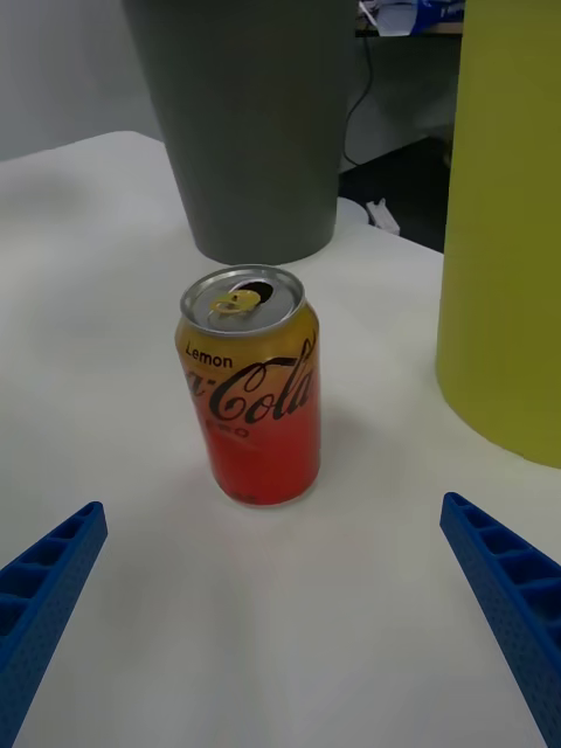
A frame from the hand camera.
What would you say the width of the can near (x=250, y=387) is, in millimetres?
approx. 62 mm
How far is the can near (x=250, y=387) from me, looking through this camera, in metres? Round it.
approx. 0.19 m
